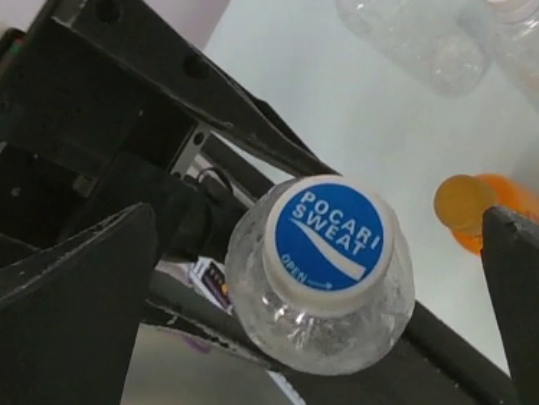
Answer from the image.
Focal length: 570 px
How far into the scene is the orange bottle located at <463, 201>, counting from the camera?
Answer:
38.8cm
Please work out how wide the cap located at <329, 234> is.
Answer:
2.9cm
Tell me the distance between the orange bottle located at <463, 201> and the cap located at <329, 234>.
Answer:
27.9cm
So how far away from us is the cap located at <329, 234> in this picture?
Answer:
12.6cm
